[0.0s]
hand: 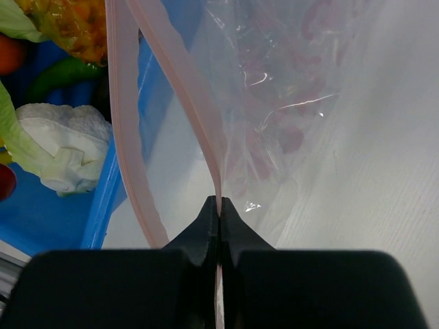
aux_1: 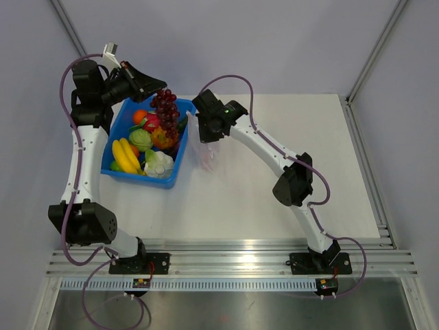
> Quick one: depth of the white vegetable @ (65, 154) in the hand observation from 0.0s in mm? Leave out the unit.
241
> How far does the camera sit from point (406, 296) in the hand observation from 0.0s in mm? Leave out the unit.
31
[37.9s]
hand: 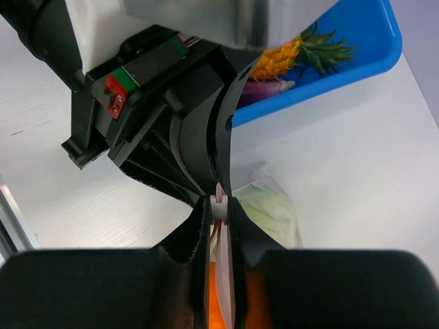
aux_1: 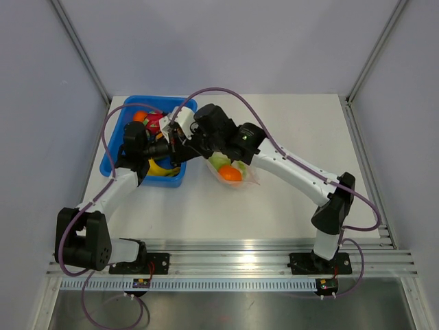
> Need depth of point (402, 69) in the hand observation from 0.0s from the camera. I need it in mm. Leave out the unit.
251
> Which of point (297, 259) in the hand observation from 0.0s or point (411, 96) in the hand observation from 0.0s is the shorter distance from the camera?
point (297, 259) in the hand observation from 0.0s
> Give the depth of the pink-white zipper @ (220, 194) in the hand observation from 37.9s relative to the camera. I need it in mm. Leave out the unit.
145
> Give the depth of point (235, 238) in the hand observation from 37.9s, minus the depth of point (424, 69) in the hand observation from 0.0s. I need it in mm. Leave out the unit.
-158
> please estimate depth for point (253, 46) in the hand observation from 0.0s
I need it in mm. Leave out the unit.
275
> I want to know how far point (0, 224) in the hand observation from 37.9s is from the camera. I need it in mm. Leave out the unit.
358
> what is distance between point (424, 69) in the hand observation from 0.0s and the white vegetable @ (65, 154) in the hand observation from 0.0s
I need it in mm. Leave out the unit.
340
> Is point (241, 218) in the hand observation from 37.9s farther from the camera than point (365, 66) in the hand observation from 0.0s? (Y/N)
N
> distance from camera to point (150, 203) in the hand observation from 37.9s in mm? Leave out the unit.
398
